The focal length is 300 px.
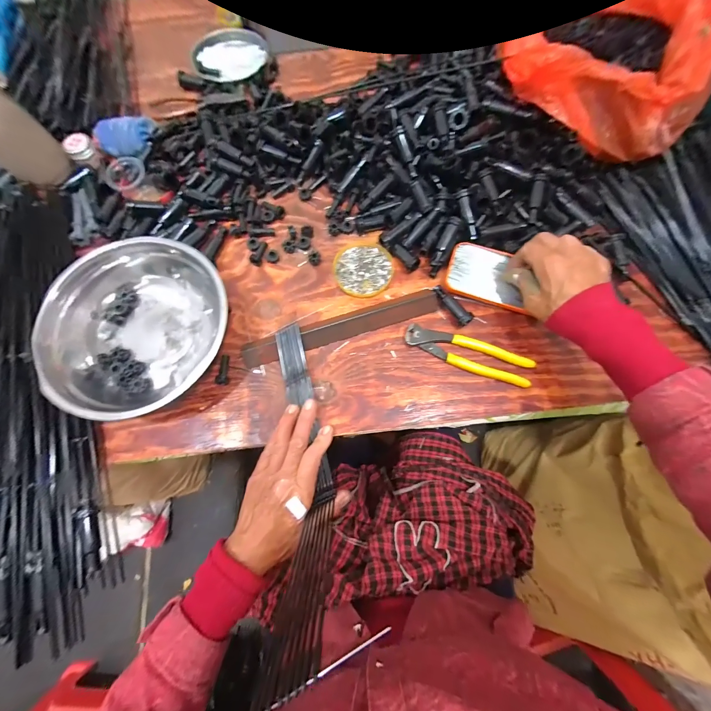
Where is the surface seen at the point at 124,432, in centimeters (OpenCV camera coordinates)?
(-28.6, 9.6, 37.2)

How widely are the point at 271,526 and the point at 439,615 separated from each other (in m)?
0.25

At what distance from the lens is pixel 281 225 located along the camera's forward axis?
461mm

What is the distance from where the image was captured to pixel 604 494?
2.058ft

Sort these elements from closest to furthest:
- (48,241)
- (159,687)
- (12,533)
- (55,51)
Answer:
1. (159,687)
2. (12,533)
3. (48,241)
4. (55,51)

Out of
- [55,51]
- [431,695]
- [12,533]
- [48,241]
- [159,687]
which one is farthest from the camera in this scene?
[55,51]

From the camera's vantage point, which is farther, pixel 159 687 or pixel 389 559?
pixel 389 559

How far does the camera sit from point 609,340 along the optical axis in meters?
0.31

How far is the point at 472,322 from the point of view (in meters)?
0.41

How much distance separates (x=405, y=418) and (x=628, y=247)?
16.10 inches

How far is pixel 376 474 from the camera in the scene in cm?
67.2

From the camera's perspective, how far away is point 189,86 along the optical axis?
541mm

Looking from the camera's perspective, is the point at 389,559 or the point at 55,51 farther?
the point at 55,51

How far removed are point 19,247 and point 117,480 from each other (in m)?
0.62

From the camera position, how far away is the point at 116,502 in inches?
32.46

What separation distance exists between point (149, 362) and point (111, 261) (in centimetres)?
13.2

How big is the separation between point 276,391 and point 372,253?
23.9cm

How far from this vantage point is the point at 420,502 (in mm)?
512

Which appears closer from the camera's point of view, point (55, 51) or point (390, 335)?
point (390, 335)

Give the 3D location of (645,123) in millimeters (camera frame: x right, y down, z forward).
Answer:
(397, -317, 411)

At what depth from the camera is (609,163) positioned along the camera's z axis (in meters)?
0.44

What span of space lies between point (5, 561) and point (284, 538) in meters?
0.27

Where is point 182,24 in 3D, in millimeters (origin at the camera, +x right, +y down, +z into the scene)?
(-328, -628, 572)
